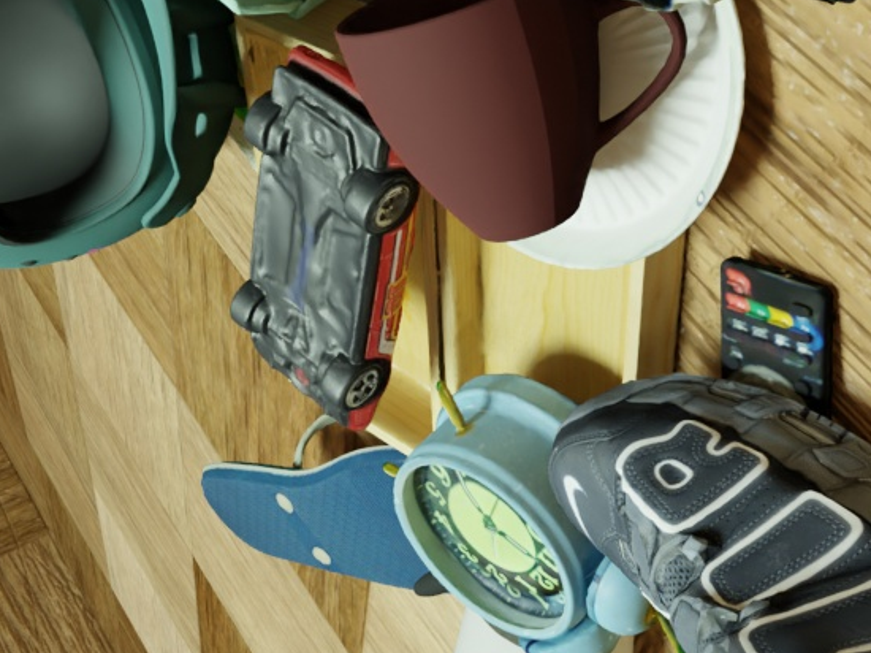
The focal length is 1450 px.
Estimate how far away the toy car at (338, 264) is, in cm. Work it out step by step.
Edge pixels: (343, 67), (321, 409)
Physical span ≈ 15.8 cm
Apparent span = sqrt((343 - 321)^2 + (409 - 67)^2) = 343 px
Depth = focal length * physical span / apparent span = 1450 * 15.8 / 343 = 66.8 cm
